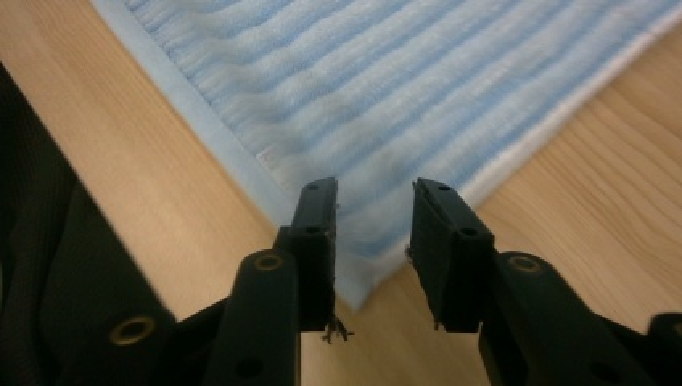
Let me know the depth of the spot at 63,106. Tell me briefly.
It's 169mm away.
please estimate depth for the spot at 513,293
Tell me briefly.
62mm or so.
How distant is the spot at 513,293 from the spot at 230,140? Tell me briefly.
I'd say 140mm.
